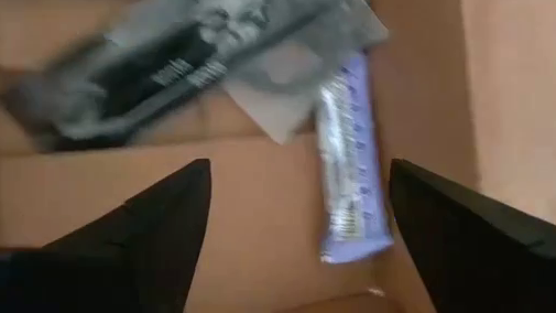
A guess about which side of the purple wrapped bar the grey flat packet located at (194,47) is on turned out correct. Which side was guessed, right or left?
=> left
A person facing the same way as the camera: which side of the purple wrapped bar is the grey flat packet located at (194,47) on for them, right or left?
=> left
